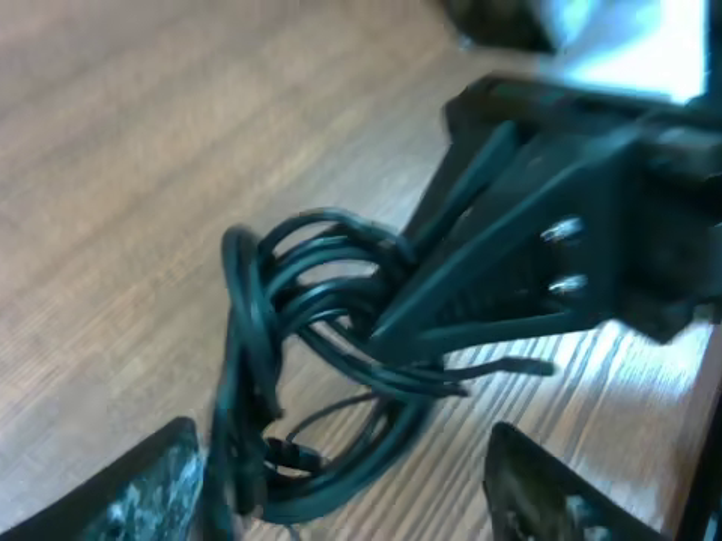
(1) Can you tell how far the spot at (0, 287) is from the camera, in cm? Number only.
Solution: 26.8
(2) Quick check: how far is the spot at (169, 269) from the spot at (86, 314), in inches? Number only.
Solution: 2.1
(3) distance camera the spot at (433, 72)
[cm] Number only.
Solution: 42.4
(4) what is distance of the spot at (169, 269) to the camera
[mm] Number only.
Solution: 297
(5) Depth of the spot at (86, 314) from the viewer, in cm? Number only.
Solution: 27.4
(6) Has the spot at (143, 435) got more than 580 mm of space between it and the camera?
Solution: No.
